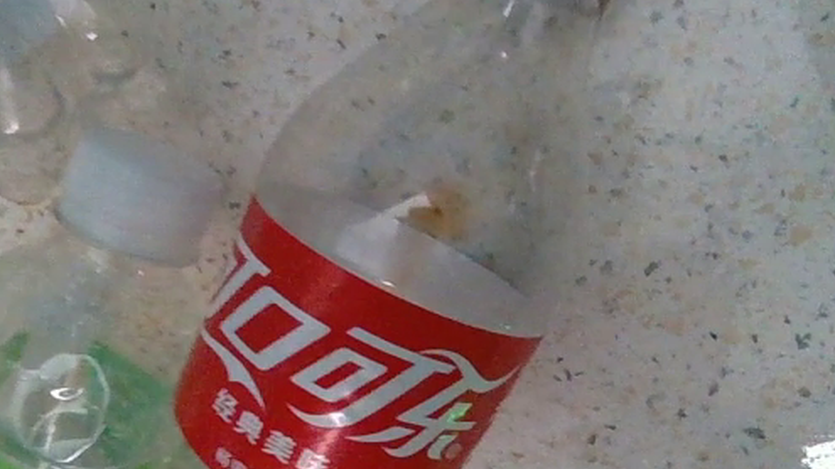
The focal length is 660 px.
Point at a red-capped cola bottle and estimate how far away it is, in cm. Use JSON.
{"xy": [378, 312], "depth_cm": 10.2}
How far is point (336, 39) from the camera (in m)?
0.157
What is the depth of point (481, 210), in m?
0.120
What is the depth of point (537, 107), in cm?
14.2
